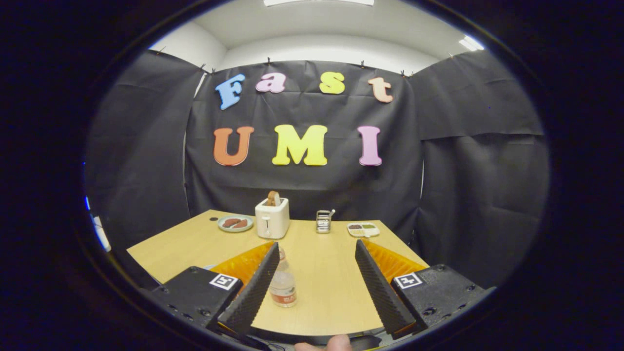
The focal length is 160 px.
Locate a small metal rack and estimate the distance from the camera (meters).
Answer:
[322,221], 0.707 meters

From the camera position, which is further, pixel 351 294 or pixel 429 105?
pixel 429 105

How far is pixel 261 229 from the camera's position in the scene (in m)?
0.63

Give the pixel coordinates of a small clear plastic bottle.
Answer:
[283, 287]

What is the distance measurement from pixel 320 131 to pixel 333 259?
81.8 cm

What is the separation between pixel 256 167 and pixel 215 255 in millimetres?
681

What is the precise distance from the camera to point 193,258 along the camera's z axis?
1.250 ft

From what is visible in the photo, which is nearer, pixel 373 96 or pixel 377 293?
pixel 377 293

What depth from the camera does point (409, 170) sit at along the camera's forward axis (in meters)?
0.94

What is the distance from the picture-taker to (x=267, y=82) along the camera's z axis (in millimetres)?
967

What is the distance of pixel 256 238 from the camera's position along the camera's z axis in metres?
0.61

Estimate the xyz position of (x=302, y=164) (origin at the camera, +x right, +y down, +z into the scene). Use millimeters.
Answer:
(-87, -118, 962)

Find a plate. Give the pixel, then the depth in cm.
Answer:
(235, 224), 70.4 cm

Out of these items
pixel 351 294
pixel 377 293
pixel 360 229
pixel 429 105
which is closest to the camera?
pixel 377 293

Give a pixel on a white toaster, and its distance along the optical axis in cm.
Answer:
(272, 217), 62.7 cm

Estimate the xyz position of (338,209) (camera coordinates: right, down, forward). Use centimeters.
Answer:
(13.2, 19.4, 95.4)

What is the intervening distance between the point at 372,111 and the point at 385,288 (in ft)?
3.71

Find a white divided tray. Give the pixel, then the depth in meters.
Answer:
[363, 228], 0.681 meters

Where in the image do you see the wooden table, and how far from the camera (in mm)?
(321, 273), 407 mm

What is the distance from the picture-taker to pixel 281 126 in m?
0.97

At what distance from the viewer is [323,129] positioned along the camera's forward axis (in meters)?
0.96

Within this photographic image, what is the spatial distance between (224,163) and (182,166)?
433 millimetres

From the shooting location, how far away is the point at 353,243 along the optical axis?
57.6 cm
